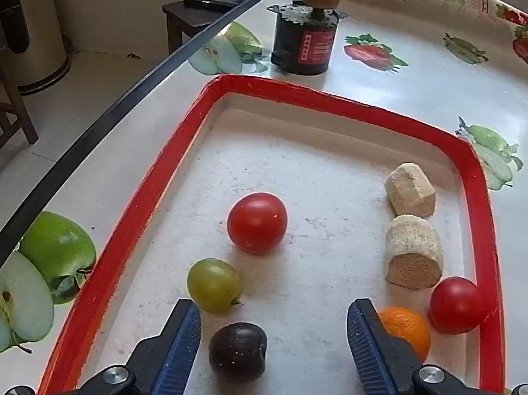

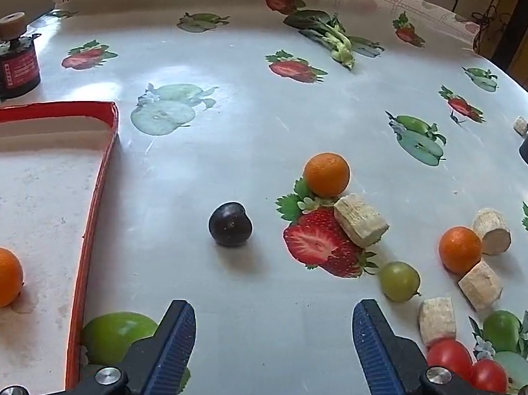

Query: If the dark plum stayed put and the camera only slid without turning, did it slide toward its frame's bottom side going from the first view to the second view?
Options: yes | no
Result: yes
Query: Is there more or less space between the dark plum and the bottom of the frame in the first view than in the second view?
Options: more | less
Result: less
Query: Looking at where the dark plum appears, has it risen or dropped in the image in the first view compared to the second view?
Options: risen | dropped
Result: dropped
